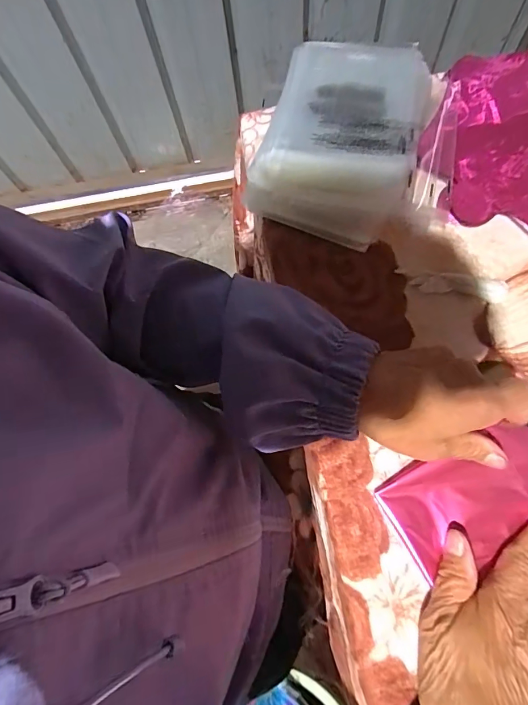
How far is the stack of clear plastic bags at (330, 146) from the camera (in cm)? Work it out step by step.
Edges: (378, 45), (312, 235)
True size ~ 20.9 cm
Size in pixels = sqrt((378 - 312)**2 + (235 - 45)**2) = 201 px
Focal length ~ 390 px
Depth = focal length * true size / size in pixels = 390 * 20.9 / 201 = 40.6 cm
